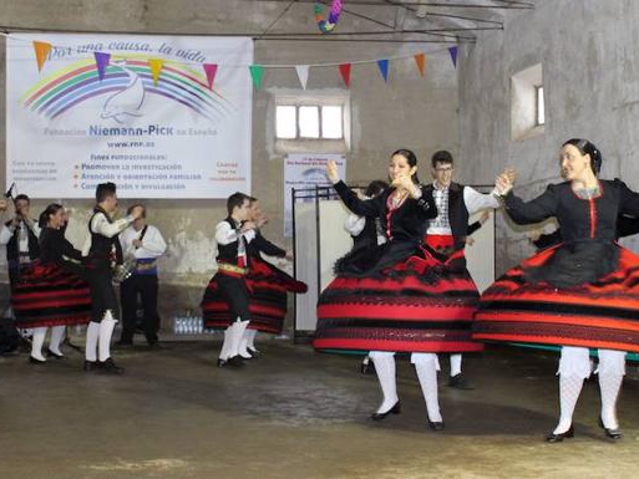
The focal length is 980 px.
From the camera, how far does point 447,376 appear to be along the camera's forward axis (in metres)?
7.57

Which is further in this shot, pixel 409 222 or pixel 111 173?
pixel 111 173

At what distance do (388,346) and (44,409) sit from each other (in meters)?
2.24

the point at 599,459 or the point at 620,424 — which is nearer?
the point at 599,459

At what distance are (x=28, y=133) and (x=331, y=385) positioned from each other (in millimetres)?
5690

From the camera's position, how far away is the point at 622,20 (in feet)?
25.9

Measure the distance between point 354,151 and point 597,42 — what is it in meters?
4.08

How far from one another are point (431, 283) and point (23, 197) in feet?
19.5

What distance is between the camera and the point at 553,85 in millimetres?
9252

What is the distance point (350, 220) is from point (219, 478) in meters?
3.84

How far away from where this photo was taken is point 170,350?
10.1 metres

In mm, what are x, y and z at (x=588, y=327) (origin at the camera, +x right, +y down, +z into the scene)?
(1272, 418, 4674)

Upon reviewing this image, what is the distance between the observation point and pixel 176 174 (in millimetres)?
11291

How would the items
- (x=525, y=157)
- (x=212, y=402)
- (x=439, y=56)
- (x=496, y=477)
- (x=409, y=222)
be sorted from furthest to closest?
1. (x=439, y=56)
2. (x=525, y=157)
3. (x=212, y=402)
4. (x=409, y=222)
5. (x=496, y=477)

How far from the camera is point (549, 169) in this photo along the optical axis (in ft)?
31.0

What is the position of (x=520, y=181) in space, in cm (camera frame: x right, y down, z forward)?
(207, -61, 1021)

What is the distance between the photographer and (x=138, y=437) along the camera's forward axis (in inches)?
196

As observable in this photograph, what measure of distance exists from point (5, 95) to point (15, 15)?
0.93m

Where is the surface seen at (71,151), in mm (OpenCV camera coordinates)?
(-2831, -1010, 11144)

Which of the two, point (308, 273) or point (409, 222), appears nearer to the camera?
point (409, 222)

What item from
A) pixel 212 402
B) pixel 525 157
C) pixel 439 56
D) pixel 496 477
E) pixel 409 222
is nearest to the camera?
pixel 496 477

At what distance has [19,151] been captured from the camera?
1102 cm

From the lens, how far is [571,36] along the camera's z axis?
349 inches
